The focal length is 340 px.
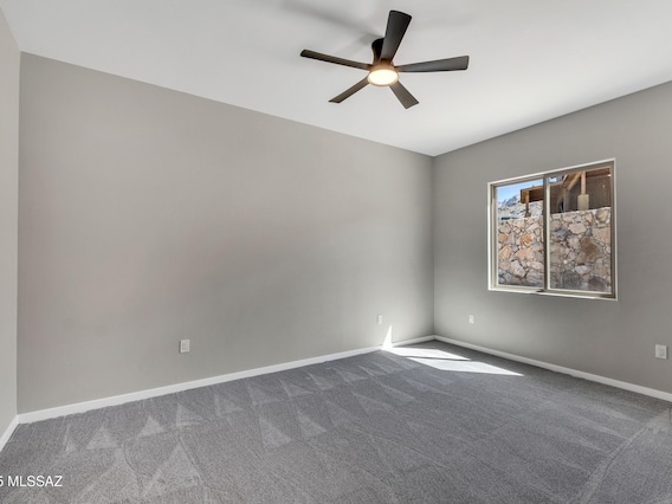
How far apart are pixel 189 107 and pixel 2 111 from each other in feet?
4.41

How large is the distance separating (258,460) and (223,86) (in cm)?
296

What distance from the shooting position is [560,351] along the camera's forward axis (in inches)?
143

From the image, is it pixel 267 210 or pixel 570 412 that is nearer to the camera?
pixel 570 412

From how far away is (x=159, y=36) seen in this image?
2.38 m

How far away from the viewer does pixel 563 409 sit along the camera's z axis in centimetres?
274

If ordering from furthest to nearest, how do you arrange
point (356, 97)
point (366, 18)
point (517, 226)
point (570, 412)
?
point (517, 226) → point (356, 97) → point (570, 412) → point (366, 18)

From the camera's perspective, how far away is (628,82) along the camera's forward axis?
2.92m

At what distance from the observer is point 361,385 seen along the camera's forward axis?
3.27 meters

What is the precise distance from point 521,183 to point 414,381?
2720mm

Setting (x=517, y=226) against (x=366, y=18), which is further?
(x=517, y=226)

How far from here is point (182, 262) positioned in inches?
124

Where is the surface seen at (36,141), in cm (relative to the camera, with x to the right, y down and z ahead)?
(-222, -82, 256)

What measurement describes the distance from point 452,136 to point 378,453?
12.0ft

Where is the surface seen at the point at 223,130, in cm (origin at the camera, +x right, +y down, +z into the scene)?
(-111, -119, 338)

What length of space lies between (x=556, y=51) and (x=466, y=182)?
2.23 m

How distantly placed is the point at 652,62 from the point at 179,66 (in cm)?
370

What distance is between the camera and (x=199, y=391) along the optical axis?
3.10 metres

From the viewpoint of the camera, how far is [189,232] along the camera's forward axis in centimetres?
318

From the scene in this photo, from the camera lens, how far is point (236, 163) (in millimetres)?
3450

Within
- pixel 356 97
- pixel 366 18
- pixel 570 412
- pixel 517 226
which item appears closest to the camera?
pixel 366 18

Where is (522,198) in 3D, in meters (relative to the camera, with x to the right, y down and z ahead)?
(2.29, -0.66, 4.19)

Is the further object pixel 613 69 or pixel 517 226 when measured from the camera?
pixel 517 226
